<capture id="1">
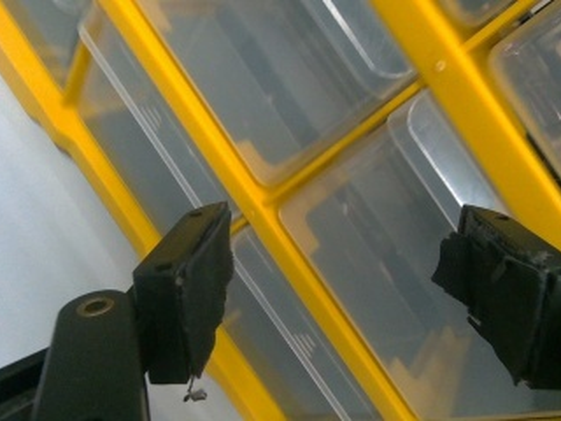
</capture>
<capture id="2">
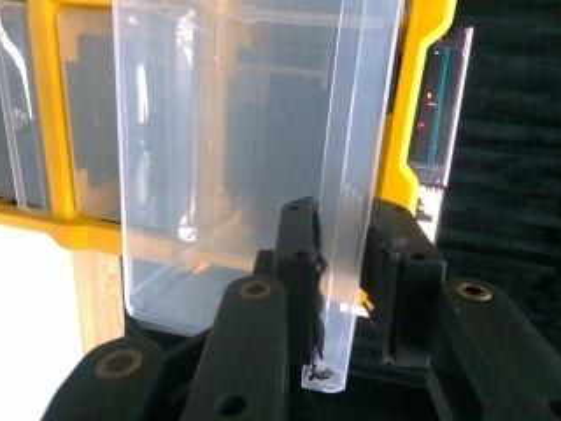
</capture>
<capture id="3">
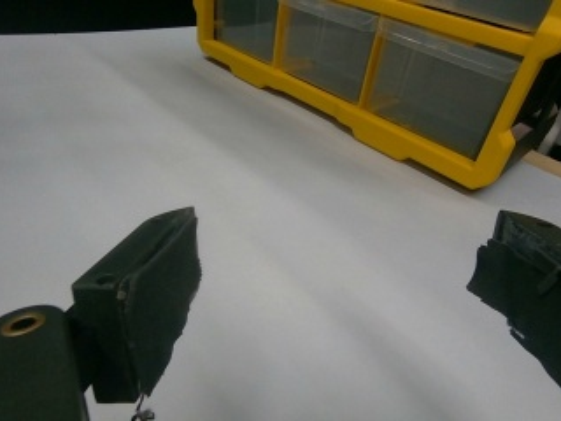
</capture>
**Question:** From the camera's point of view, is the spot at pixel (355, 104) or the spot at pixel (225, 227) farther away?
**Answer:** spot at pixel (355, 104)

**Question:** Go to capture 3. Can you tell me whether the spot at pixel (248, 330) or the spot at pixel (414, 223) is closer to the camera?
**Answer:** spot at pixel (248, 330)

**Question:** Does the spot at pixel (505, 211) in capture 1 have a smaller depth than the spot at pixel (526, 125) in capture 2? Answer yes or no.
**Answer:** Yes

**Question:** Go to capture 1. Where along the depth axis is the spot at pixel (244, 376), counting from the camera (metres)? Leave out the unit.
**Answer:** 0.227

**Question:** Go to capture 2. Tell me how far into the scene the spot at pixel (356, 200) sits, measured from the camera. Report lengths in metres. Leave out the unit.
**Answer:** 0.099

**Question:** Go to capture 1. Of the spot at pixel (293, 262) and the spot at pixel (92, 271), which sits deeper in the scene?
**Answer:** spot at pixel (92, 271)

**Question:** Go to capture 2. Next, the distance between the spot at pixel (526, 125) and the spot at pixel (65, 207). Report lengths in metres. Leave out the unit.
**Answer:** 2.016

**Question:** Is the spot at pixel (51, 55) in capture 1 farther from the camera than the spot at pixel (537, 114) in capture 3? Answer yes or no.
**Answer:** No

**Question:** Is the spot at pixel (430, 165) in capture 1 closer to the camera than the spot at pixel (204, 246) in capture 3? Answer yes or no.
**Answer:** Yes

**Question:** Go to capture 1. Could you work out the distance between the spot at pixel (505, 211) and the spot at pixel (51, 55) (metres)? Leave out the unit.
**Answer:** 0.251

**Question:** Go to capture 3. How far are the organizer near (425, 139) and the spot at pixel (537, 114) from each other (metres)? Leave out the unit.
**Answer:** 0.094

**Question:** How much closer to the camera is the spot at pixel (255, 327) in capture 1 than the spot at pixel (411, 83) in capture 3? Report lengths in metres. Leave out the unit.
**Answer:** 0.102

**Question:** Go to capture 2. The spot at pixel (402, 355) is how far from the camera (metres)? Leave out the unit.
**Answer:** 0.080

